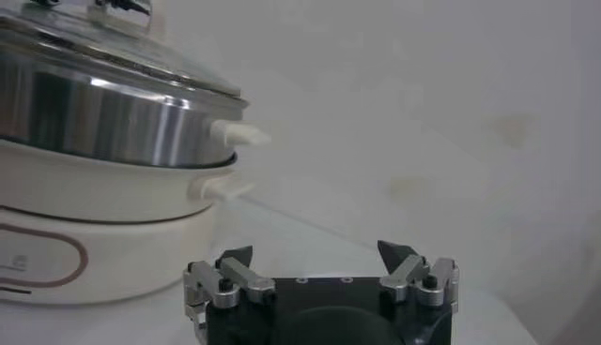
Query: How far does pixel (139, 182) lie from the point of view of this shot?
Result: 10.6 inches
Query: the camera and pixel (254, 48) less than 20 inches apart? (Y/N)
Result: N
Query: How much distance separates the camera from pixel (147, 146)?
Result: 10.4 inches
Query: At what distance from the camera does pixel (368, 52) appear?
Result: 23.7 inches
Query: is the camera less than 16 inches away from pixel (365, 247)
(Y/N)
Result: N
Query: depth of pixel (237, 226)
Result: 21.9 inches
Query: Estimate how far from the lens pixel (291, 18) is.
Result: 24.4 inches
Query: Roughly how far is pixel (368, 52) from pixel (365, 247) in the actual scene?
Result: 15.3 inches
